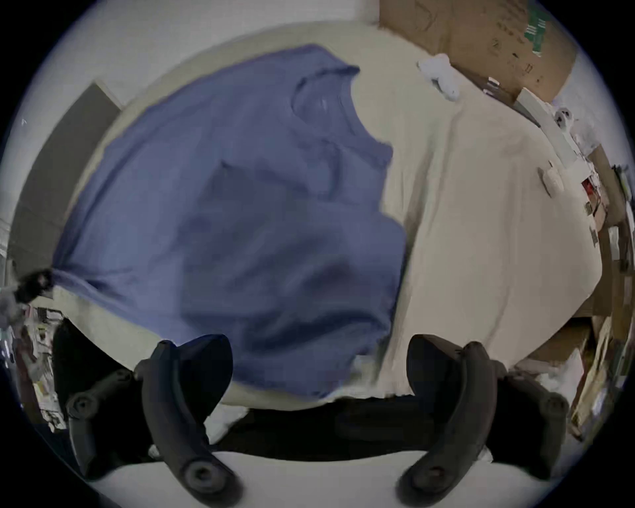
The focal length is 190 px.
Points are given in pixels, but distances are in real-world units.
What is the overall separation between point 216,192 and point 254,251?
0.236 feet

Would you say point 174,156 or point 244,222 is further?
point 174,156

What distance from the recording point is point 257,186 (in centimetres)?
15.1

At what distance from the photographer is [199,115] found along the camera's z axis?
0.190 metres

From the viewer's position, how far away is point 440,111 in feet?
0.521

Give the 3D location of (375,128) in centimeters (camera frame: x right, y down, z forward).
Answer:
(5.8, -12.6, 15.5)

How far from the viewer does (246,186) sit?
15.2 cm

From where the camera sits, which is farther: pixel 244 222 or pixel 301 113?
pixel 301 113

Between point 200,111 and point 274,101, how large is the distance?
129 mm

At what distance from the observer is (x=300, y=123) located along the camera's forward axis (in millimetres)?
163

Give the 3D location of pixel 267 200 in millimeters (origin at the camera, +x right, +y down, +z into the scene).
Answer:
(-42, -45, 149)

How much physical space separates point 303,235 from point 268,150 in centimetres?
9.4

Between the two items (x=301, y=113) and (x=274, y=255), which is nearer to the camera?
(x=274, y=255)

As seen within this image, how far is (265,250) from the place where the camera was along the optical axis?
0.141 metres

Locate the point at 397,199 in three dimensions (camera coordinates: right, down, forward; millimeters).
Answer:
(64, -44, 139)

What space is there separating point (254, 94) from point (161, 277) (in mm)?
256

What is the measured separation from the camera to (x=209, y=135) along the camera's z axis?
174mm

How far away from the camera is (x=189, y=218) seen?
0.487ft

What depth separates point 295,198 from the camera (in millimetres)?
147

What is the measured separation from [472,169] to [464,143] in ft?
0.132

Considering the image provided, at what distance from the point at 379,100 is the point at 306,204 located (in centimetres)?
16.8
